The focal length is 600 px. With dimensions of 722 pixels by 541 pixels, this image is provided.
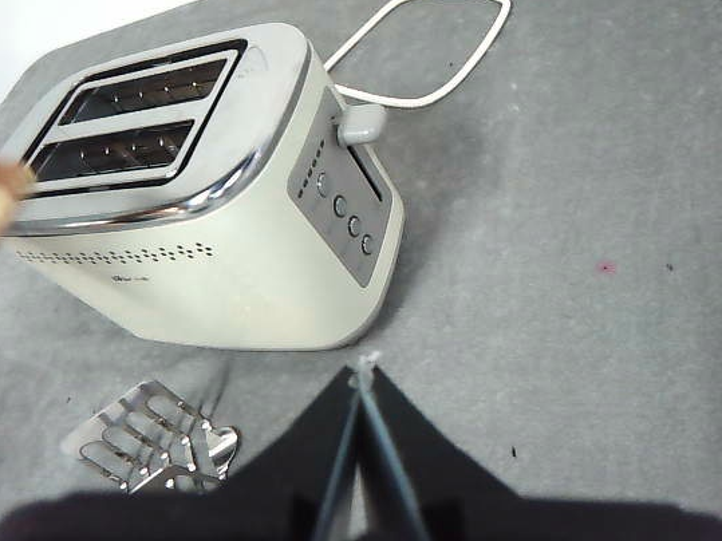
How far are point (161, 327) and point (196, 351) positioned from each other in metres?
0.050

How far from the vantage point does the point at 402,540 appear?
3.37 inches

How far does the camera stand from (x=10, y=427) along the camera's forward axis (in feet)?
1.805

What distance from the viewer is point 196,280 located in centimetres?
37.0

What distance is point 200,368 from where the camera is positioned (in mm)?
491

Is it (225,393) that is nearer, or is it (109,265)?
(109,265)

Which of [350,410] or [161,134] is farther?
[161,134]

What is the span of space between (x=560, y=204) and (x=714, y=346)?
140mm

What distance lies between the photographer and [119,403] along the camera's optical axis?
452 millimetres

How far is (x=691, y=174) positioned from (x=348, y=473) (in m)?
0.379

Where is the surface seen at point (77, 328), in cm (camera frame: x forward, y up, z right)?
(58.6, -5.6, -27.2)

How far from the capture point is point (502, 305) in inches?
15.97

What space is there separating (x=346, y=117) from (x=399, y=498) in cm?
30.9

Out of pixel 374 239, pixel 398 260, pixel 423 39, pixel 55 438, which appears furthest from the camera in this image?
pixel 423 39

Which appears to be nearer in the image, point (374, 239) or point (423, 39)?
point (374, 239)

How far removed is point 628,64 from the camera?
47.1 centimetres

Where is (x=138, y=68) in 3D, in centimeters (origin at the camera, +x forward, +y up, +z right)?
(42.0, 14.0, -15.4)

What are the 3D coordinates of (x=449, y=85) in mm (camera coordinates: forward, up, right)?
(544, 168, 80)

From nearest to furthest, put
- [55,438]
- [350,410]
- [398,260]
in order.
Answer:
1. [350,410]
2. [398,260]
3. [55,438]

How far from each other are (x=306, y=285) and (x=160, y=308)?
0.124 meters

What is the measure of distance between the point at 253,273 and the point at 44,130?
0.206 metres

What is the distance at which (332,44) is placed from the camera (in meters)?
0.665

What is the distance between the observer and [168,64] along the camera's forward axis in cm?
40.1
